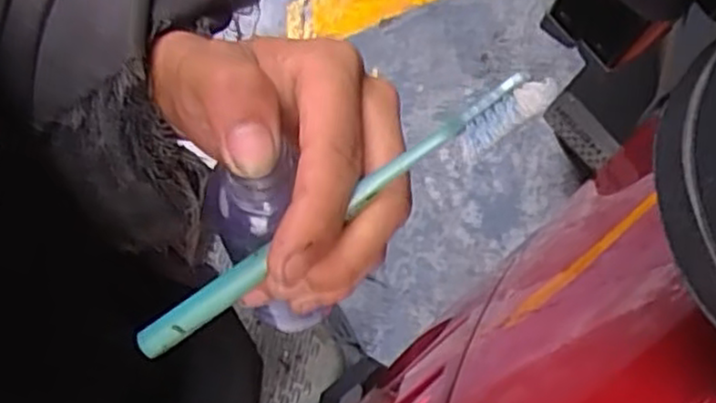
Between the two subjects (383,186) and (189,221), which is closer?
(383,186)

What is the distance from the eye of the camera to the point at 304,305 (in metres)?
0.29

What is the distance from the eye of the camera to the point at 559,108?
1.37 m

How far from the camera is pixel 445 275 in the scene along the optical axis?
179.1 cm

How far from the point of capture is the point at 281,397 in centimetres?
109.6

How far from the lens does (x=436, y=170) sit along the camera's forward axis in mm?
1750

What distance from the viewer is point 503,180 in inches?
72.94

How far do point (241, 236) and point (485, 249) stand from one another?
155.7 cm

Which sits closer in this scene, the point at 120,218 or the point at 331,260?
the point at 331,260

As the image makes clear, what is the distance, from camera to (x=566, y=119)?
1385 millimetres

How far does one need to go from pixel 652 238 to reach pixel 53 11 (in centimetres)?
48.1

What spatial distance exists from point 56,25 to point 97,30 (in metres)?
0.02

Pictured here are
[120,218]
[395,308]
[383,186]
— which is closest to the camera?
[383,186]

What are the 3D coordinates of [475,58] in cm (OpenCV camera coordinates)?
(30.5, -37.2, 190.3)

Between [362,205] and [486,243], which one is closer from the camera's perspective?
[362,205]

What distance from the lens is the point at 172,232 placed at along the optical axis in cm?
43.2

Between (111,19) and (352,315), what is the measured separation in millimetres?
1462

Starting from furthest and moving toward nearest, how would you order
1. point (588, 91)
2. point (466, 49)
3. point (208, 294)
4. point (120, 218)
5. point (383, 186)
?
point (466, 49) → point (588, 91) → point (120, 218) → point (208, 294) → point (383, 186)

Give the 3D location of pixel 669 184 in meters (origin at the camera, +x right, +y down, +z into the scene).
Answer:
(0.126, -0.007, 0.297)

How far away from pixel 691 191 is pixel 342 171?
14.2 centimetres

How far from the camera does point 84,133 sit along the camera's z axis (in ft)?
1.20

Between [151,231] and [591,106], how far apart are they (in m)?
1.02

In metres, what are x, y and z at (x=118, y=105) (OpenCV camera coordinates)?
(-0.115, -0.046, 0.352)
